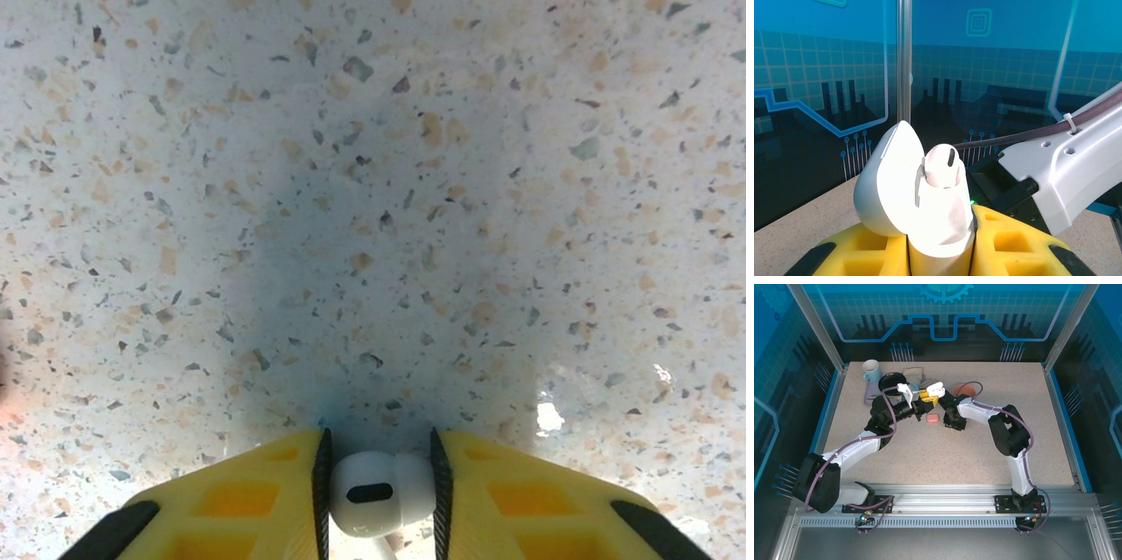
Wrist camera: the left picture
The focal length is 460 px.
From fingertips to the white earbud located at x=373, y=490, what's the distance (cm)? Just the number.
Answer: 1.0
